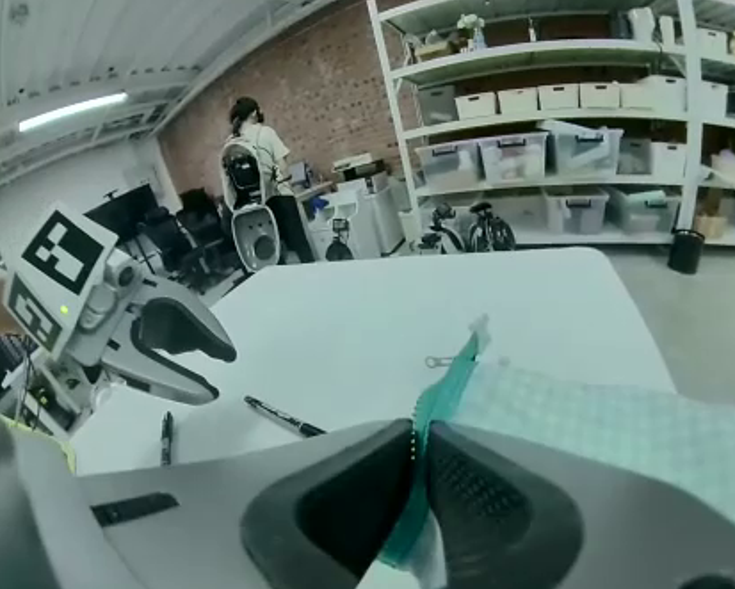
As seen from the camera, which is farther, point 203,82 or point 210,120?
point 210,120

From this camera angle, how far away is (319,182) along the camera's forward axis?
9.493ft

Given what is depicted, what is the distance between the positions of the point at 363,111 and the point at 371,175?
70.4 cm

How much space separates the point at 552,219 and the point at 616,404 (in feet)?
6.33

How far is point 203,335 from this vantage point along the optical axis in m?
0.24

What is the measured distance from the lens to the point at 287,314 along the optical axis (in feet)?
1.40

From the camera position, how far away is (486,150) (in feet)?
4.58

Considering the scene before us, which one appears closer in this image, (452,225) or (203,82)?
(452,225)

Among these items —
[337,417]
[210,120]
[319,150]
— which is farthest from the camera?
[210,120]

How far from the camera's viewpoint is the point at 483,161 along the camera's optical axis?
5.116 feet

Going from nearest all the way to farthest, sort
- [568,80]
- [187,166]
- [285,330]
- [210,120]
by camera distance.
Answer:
[285,330] < [568,80] < [210,120] < [187,166]

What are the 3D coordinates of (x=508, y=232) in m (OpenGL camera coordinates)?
(0.903, 0.412, -1.568)

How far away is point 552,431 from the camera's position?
0.13 meters

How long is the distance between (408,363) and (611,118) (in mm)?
2342

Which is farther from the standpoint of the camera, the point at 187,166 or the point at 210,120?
the point at 187,166

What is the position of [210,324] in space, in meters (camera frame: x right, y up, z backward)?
(-0.150, -0.028, -0.246)

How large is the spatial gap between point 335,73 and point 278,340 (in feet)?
9.47

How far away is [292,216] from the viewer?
6.368 feet

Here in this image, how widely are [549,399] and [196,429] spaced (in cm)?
33.5

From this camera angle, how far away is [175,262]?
3.36m

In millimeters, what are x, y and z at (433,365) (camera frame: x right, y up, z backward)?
(62, -69, -249)

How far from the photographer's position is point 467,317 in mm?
291

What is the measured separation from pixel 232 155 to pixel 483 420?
6.743ft
